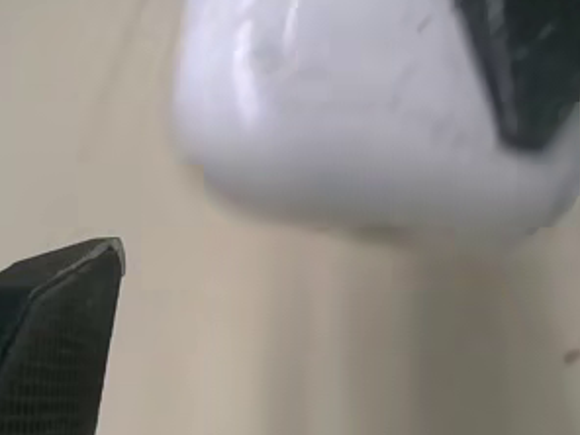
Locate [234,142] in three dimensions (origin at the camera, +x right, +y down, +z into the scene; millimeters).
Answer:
(-6, -9, 87)

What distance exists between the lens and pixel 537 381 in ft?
0.705

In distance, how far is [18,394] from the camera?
0.228 feet

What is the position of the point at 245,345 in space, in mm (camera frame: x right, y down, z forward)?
(-15, 45, 272)

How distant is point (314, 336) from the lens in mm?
261

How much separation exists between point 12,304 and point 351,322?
0.191m

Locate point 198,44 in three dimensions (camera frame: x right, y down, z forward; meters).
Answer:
(-0.011, -0.020, 0.090)

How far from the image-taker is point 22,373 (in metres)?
0.070

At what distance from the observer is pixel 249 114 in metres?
0.086

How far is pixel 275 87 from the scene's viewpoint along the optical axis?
0.086m

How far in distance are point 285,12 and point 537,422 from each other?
157 mm

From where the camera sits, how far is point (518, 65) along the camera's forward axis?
0.090m

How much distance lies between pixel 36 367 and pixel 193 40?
4.2 cm

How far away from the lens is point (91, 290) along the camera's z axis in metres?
0.088

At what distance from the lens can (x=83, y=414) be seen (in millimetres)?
87
